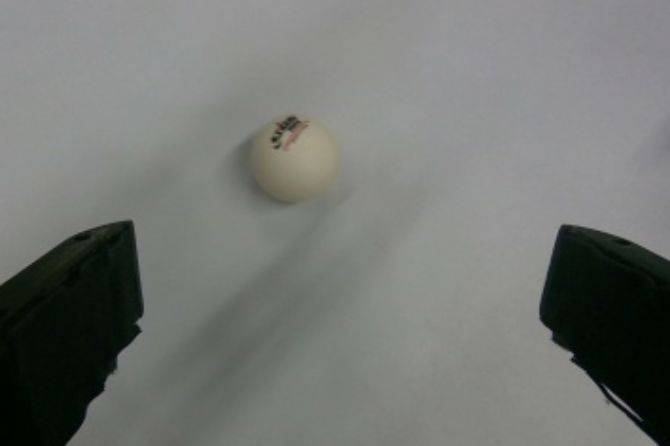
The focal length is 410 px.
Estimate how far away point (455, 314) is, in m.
0.199
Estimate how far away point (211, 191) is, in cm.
20.4
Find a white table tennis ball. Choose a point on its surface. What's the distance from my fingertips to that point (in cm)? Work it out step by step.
Where the fingertips would meet: at (337, 250), depth ≈ 11.4 cm
White table tennis ball: at (292, 152), depth ≈ 17.1 cm
Ahead = object depth - fingertip depth = 17.1 - 11.4 = 5.7 cm
Right of the fingertips ≈ -1.4 cm
Down from the fingertips ≈ -3.7 cm
Straight-line distance = sqrt(ahead^2 + right^2 + down^2) = sqrt(5.7^2 + (-1.4)^2 + (-3.7)^2) = 6.9 cm
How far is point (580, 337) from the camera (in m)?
0.078
